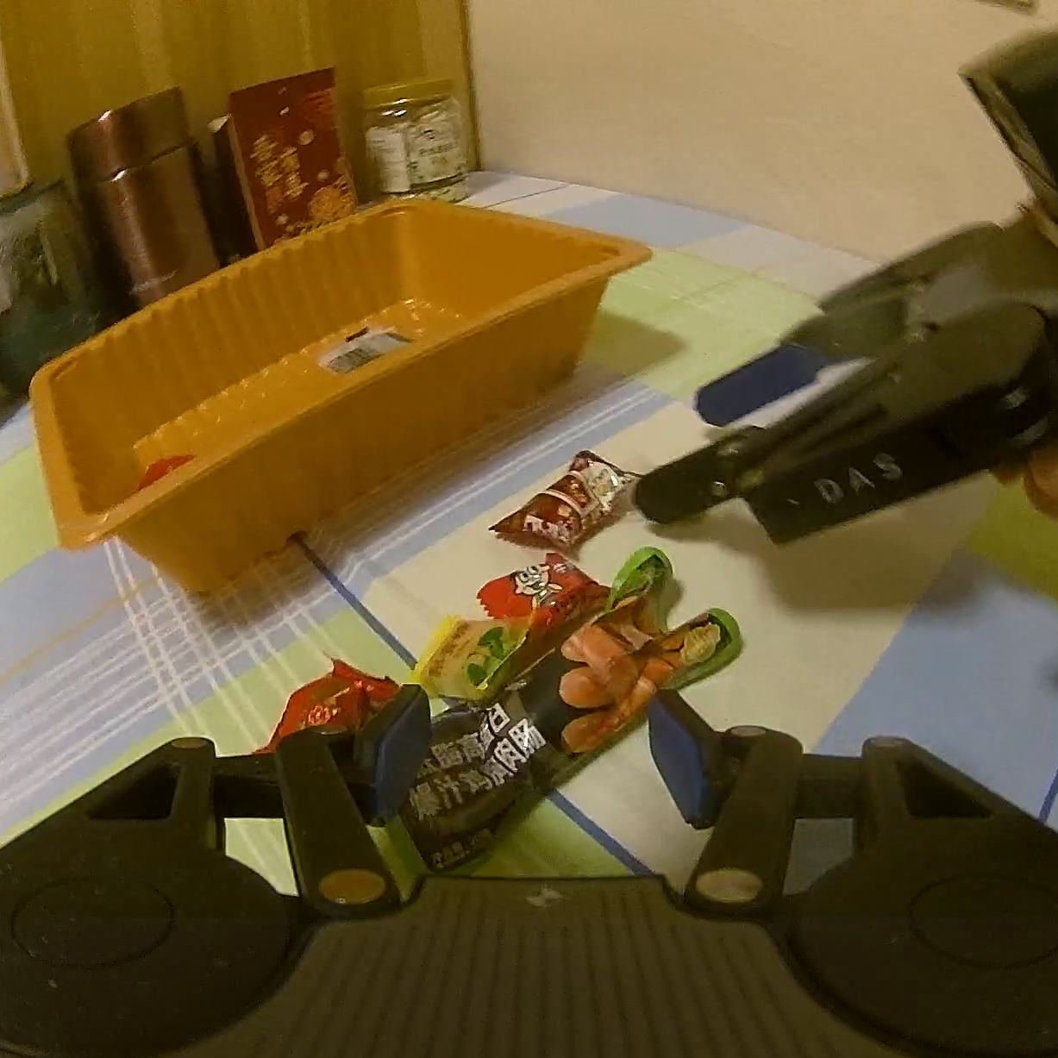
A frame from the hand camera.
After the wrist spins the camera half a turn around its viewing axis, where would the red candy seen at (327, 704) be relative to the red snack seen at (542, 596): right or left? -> right
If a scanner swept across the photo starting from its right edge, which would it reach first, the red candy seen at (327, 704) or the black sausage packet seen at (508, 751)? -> the black sausage packet
